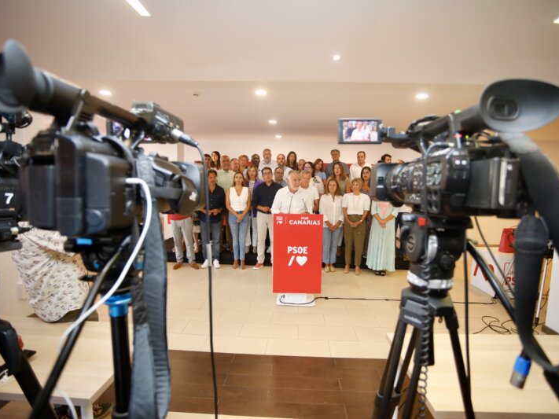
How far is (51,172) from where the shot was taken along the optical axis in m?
0.60

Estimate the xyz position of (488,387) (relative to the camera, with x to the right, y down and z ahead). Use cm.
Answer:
(89, 76, 117)

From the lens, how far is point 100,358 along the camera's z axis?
136 cm

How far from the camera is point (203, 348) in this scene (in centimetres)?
243

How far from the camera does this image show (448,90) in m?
3.90

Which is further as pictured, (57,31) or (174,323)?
(174,323)

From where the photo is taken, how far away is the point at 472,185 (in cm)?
75

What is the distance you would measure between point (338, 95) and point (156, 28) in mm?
2843

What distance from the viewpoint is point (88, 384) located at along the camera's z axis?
121cm

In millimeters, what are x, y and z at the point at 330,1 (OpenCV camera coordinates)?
(328, -1326, 1775)

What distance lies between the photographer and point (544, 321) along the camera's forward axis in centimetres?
307

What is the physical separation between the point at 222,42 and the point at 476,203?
2.25 meters

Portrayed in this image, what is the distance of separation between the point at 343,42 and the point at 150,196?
2.14 m

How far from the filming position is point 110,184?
24.1 inches

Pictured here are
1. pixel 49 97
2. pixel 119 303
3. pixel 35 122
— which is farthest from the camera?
pixel 35 122

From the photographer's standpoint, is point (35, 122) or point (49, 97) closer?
point (49, 97)

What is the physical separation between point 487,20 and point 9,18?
332 centimetres

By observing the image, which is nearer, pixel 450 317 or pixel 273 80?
pixel 450 317

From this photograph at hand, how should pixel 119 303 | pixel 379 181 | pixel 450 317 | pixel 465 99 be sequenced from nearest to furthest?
pixel 119 303, pixel 450 317, pixel 379 181, pixel 465 99

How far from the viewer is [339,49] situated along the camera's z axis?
7.53 feet

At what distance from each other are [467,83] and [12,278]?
516cm

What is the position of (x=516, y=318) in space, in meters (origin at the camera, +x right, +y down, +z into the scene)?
(0.62, 0.28, 0.71)

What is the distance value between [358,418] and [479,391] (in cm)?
81
